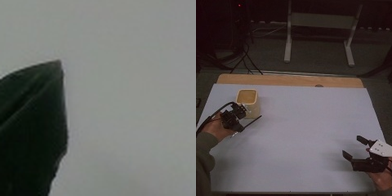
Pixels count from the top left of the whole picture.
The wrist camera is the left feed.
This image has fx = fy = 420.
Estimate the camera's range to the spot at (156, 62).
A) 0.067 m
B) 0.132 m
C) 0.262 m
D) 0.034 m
C
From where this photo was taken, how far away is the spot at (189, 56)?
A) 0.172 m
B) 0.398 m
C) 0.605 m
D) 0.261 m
D
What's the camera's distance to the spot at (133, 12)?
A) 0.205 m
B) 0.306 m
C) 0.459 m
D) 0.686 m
B
